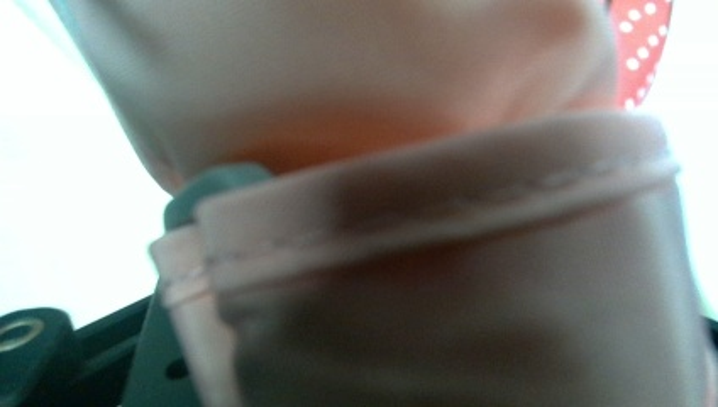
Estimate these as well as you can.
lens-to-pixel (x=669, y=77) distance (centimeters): 29.4
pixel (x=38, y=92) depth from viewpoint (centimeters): 26.6
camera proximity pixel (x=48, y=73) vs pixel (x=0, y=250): pixel (x=0, y=250)
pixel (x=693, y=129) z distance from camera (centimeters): 27.9
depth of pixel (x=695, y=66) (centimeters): 29.8
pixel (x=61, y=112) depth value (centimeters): 26.2
